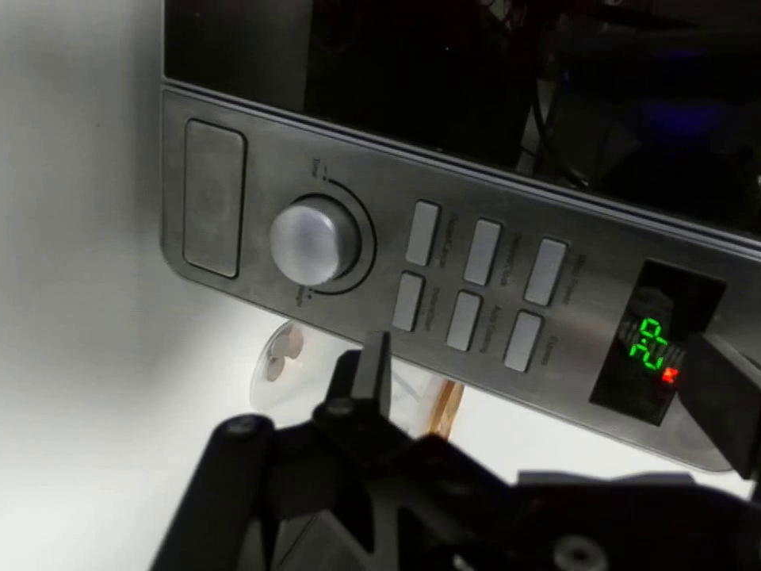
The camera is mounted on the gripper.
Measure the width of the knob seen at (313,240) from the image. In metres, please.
0.036
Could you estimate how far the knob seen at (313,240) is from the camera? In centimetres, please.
21.1
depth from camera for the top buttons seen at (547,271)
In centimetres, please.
19.4
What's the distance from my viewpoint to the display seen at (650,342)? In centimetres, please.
19.2
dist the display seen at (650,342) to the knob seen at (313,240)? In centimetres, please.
12.2
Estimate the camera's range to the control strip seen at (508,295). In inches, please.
8.0
